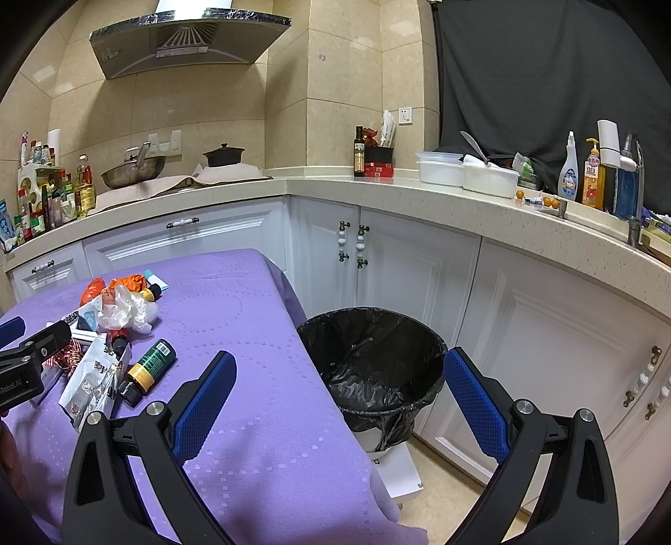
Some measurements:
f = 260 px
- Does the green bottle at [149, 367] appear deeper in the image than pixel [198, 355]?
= No.
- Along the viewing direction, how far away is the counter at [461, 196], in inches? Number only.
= 15.6
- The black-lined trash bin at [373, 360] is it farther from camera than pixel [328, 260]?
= No.
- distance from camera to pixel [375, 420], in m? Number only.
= 0.305
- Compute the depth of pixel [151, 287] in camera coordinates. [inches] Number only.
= 11.8
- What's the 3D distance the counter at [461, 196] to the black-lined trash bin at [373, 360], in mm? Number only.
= 368
